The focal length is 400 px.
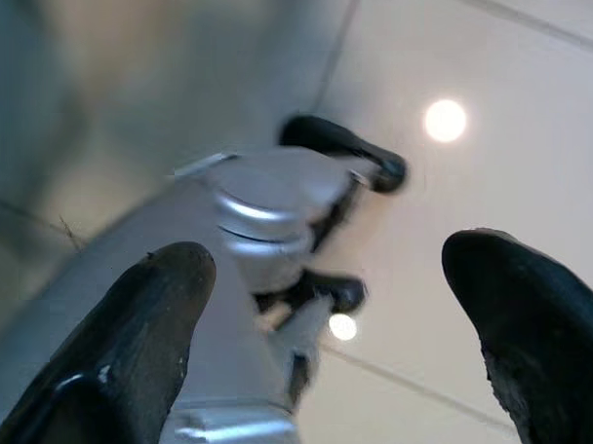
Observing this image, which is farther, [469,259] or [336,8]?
[336,8]

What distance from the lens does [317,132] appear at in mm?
551

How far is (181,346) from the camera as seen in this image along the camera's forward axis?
0.280ft

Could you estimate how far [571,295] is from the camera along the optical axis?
66mm

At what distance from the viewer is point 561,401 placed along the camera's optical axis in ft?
0.214

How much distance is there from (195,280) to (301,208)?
0.631 feet

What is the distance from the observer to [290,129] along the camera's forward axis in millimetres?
570

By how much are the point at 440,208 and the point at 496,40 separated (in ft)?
0.764

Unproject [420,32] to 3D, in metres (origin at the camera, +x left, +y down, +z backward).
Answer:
(-0.164, -0.251, -0.513)

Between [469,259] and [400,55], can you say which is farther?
[400,55]

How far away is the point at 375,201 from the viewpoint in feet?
1.945

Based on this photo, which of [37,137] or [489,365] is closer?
[489,365]

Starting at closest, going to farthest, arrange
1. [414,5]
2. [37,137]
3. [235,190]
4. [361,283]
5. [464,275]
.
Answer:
[464,275]
[235,190]
[414,5]
[361,283]
[37,137]

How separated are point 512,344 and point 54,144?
90.2 cm

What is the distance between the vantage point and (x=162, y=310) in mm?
73

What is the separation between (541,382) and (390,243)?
55.6cm

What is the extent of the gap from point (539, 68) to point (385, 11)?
0.213 meters

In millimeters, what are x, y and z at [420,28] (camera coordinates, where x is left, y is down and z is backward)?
(-164, -255, -512)

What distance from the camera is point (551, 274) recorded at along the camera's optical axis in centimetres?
7.0

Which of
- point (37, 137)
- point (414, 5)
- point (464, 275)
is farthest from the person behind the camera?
point (37, 137)

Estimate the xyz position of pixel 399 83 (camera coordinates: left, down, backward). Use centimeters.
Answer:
(-14.1, -19.2, -53.8)

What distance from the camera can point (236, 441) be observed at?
0.128 meters
